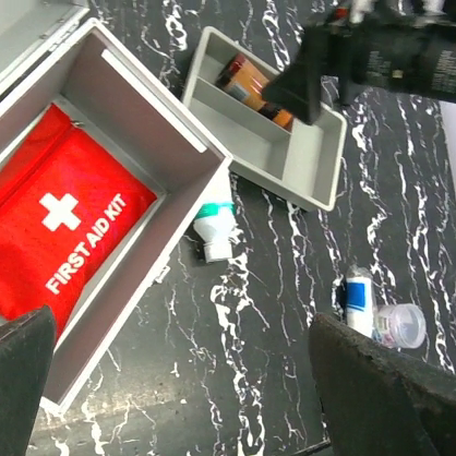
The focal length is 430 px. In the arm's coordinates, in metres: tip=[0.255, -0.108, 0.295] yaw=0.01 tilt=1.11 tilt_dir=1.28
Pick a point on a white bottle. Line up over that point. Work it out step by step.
White bottle: pixel (215, 223)
Spot straight below the gripper: (26, 326)
Offset right in the picture: about 0.176 m
Offset up in the picture: about 0.109 m
Picture right, in the arm's axes = (cos(yaw), sin(yaw)) = (cos(0.01), sin(0.01)) = (1.000, 0.010)
Picture up, in the arm's axes = (-sin(yaw), cos(yaw)) = (-0.010, 1.000)
Move = offset right * picture right + offset up * picture up = 0.176 * (1.000, 0.010) + 0.109 * (-0.010, 1.000) = (0.175, 0.111) m
Target = tip + move = (0.255, -0.108) + (0.175, 0.111) = (0.430, 0.003) m
Length of the move = sqrt(0.175^2 + 0.111^2) = 0.207 m
Lined up already (within 0.02 m)? 0.207 >= 0.02, so no
